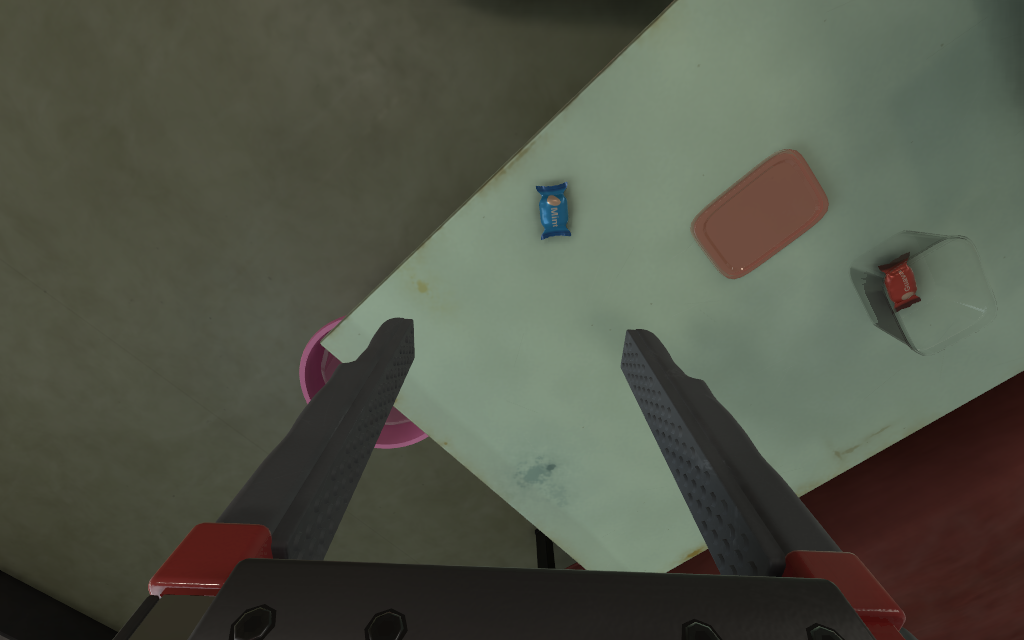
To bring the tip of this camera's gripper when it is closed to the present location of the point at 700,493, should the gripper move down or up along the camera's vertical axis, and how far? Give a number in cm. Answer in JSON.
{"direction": "down", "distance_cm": 3.0}

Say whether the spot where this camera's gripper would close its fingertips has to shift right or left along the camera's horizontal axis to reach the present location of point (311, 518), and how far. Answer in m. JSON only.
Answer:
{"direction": "left", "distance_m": 0.040}

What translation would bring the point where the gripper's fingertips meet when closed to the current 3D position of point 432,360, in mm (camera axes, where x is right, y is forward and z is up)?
(-83, 265, -32)

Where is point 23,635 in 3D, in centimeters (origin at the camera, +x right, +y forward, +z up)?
(-113.1, 99.8, -73.0)

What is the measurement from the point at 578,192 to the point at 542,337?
14.0 centimetres

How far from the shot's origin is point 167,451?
902mm

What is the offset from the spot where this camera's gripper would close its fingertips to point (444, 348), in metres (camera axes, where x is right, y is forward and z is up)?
(-0.070, 0.260, -0.019)

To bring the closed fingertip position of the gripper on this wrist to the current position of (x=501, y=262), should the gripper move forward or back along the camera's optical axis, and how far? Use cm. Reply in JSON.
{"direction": "forward", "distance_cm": 22.7}

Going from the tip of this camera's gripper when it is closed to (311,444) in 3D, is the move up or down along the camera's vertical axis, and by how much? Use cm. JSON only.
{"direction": "down", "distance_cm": 1.8}

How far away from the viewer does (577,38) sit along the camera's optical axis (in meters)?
0.623

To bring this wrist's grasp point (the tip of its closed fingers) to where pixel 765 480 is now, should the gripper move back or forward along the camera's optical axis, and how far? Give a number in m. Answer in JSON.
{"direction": "back", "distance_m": 0.078}

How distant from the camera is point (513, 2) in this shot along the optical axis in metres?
0.607

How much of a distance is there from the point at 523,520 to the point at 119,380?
34.16 inches

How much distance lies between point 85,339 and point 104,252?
0.623 ft

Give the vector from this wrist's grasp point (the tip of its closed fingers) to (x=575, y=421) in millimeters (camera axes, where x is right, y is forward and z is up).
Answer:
(65, 292, -99)

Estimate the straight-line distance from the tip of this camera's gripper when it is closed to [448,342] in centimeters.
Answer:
26.6

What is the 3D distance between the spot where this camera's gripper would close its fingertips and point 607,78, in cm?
27.2

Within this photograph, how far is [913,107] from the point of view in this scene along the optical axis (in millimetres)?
346

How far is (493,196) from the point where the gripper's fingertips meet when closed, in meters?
0.236

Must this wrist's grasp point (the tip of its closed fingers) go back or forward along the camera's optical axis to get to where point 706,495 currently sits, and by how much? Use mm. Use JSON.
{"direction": "back", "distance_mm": 71}
